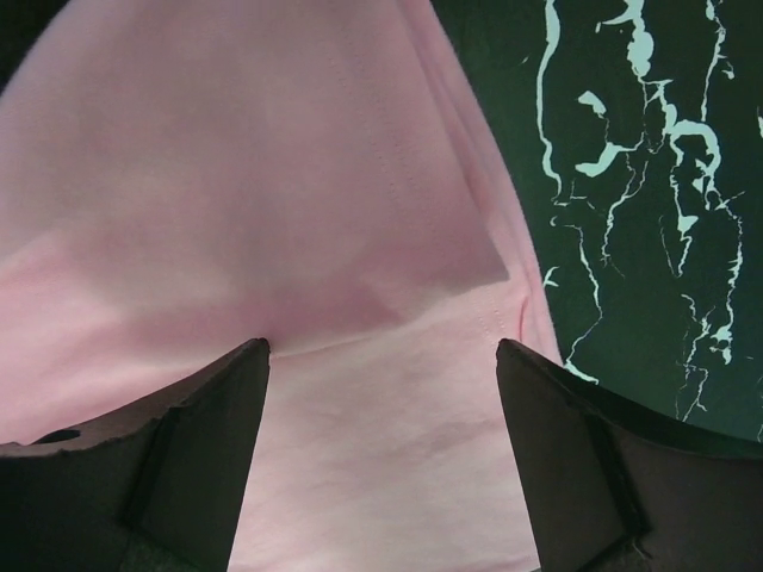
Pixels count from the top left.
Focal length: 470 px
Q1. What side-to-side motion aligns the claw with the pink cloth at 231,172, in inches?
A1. It comes to 1.7 in left.

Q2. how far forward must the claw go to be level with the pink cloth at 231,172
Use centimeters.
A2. That'd be 3.4 cm.

